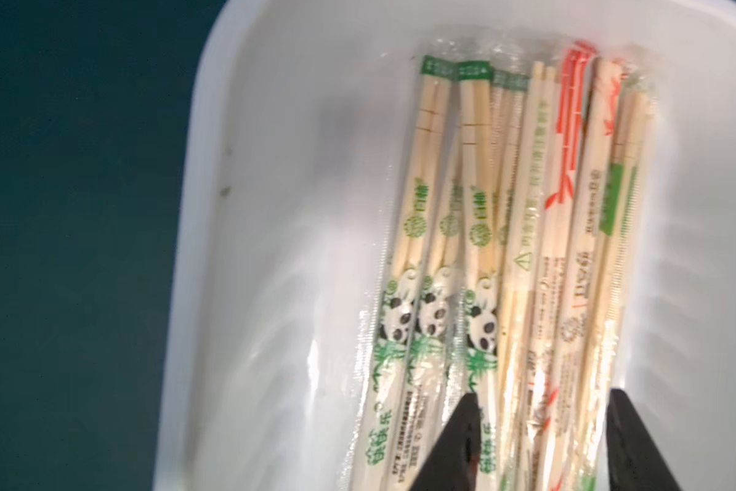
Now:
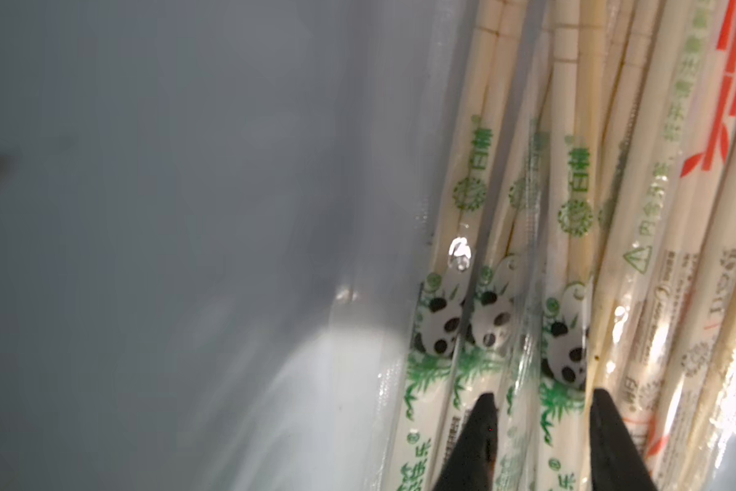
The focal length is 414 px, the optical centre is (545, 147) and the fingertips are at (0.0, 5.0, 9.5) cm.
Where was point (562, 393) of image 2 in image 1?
[480, 359]
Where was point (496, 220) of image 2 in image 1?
[433, 244]
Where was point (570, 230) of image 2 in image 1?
[478, 244]
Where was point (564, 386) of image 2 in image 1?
[482, 353]
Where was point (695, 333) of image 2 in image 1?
[567, 311]
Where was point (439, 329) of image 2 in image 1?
[396, 321]
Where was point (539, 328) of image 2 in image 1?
[463, 313]
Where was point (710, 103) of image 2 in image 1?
[557, 163]
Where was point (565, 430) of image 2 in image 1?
[484, 386]
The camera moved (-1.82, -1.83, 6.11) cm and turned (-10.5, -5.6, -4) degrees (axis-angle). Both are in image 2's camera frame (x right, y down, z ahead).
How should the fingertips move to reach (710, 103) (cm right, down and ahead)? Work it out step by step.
Match in image 1: (557, 163)
Lens distortion: small
With the camera's turn undone = (557, 163) rotated by (10.5, 5.6, 4) degrees = (600, 89)
Shift in x = 600 - 710 = -110 px
Pixels from centre = 600 - 545 = 55 px
Depth = (focal length * move right - pixels from centre * move ahead) / shift = (414 * (-1.82) - 55 * 6.11) / (-110) = (-753.48 - 336.05) / (-110) = -1089.53 / (-110) = 9.9 cm
Right of the camera = (x - centre x) * depth / focal length = (710 - 545) * 9.9 / 414 = 3.9 cm
Down from the camera = (y - centre y) * depth / focal length = (103 - 147) * 9.9 / 414 = -1.1 cm
Offset = (right, down, depth) - fingertips = (3.9, -1.1, 9.9) - (0.0, 5.0, 9.5) = (3.9, -6.1, 0.4) cm
Between the fingers? no
